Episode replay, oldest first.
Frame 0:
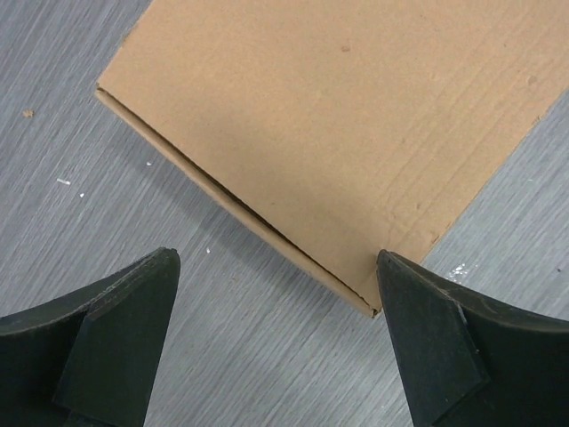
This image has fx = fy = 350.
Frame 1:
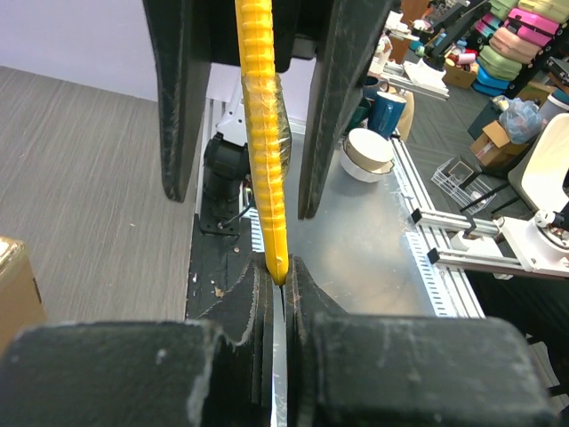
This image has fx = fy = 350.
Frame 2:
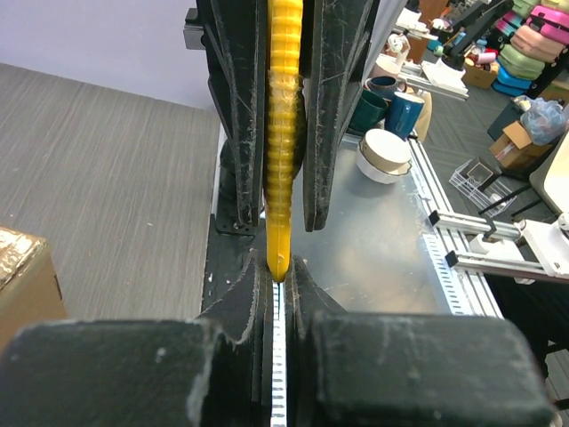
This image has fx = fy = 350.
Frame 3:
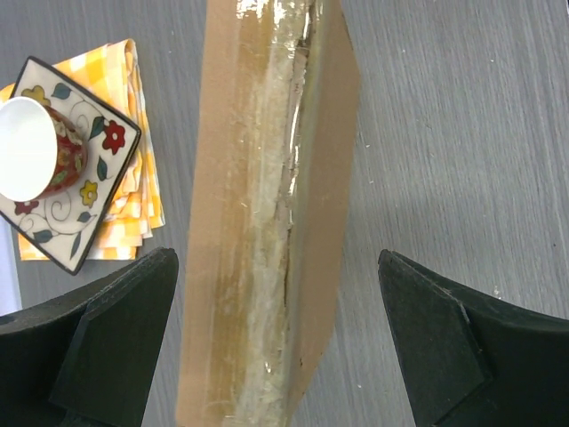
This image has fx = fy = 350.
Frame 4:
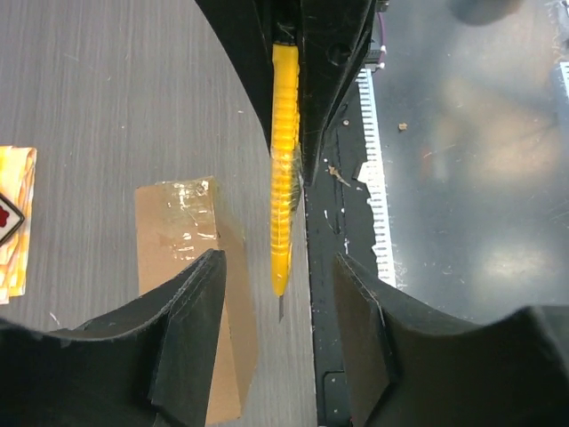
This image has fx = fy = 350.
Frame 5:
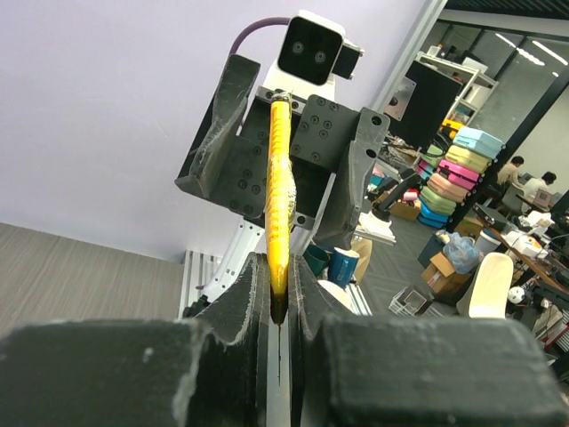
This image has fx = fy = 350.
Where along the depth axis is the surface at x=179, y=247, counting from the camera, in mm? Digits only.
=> 941
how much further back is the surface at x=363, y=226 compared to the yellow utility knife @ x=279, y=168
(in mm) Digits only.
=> 1362
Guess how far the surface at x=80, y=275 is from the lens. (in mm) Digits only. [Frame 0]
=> 247
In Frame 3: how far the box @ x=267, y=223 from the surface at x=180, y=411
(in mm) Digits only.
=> 123
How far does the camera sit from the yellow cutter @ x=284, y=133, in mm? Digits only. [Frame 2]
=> 100
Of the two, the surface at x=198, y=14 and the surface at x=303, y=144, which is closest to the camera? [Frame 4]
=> surface at x=303, y=144
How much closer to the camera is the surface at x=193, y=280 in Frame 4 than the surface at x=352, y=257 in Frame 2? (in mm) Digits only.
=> 567
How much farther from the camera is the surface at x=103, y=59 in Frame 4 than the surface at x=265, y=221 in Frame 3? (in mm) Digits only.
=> 423
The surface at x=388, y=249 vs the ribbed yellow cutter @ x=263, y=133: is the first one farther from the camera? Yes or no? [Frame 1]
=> yes
